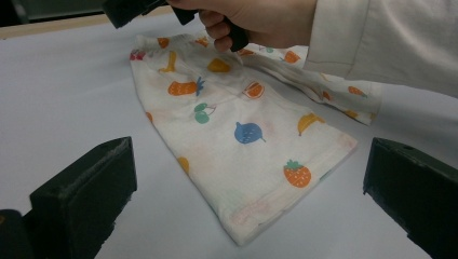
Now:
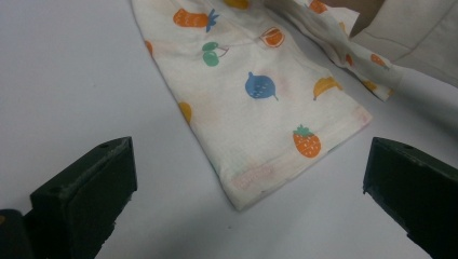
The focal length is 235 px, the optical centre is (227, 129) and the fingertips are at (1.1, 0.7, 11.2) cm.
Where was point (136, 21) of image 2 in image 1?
[138, 97]
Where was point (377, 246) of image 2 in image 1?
out of view
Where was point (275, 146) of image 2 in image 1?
[268, 182]
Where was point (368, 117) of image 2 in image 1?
[354, 142]
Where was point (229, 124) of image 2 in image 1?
[223, 169]
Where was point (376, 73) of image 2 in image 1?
[355, 102]
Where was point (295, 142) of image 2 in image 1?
[286, 176]
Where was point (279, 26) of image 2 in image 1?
[258, 80]
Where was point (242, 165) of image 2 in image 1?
[239, 203]
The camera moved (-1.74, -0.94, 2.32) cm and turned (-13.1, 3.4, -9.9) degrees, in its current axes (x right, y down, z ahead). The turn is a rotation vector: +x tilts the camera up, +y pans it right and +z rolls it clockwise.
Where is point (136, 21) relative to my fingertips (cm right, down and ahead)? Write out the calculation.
Match in image 1: (138, 97)
Lens distortion: small
With the camera's turn undone = (138, 97) rotated by (13.1, -3.4, 9.9) degrees = (127, 20)
Disparity in x = 127 - 136 = -9 px, too small to triangulate
Estimated depth: about 19.7 cm
Right of the camera: about -7.7 cm
Down from the camera: about -9.2 cm
From the fingertips = (right, down, depth) - fingertips = (-7.7, -9.2, 19.7) - (1.1, 0.7, 11.2) = (-8.8, -9.9, 8.5) cm
If I closed now, would that point be between the fingertips? no
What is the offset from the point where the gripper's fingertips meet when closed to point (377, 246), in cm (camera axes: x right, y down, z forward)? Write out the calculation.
Match in image 1: out of view, so can't triangulate
Estimated depth: about 15.2 cm
Right of the camera: about 9.8 cm
Down from the camera: about 7.7 cm
From the fingertips = (right, down, depth) - fingertips = (9.8, 7.7, 15.2) - (1.1, 0.7, 11.2) = (8.7, 7.0, 4.0) cm
If I closed now, would that point be between the fingertips? no
